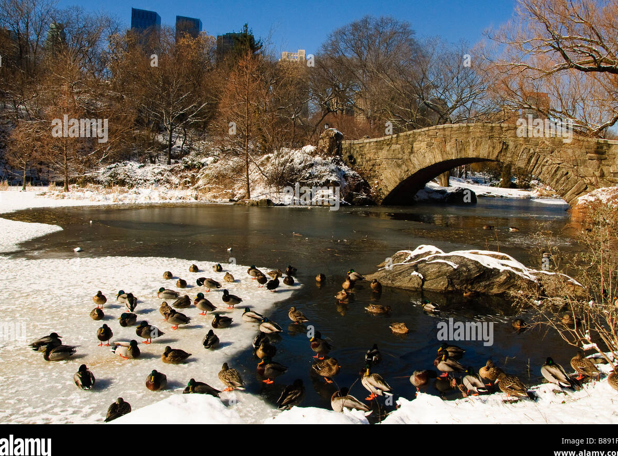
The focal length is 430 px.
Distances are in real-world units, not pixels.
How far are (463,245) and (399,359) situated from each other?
28.4 ft

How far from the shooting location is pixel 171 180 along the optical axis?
3547 cm

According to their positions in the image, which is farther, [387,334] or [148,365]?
[387,334]

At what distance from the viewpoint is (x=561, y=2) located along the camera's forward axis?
15738mm

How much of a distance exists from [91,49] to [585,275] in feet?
174

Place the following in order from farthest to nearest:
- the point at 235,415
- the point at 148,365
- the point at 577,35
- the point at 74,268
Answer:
the point at 577,35, the point at 74,268, the point at 148,365, the point at 235,415

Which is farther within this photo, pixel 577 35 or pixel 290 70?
pixel 290 70

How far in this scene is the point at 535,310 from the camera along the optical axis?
846 cm

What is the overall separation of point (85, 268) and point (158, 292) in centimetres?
289

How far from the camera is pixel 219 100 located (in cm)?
3761

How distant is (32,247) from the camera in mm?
12306

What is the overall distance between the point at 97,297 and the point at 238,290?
2756mm

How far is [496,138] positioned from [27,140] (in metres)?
30.9

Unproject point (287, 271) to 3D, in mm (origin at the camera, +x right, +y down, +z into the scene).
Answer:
(-516, 1032, 10108)

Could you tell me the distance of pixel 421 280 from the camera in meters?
9.77

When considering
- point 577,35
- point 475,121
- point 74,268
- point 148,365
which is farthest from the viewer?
point 475,121

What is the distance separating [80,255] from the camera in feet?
37.6

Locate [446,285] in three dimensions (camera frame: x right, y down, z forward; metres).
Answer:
(3.07, 1.28, 9.56)

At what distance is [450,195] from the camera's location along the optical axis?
3539cm

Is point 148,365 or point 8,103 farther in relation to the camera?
point 8,103

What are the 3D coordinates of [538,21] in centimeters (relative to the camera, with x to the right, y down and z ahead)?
(872, -783, 1601)

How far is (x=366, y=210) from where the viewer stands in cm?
2692

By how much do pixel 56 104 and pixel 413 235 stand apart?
92.9ft
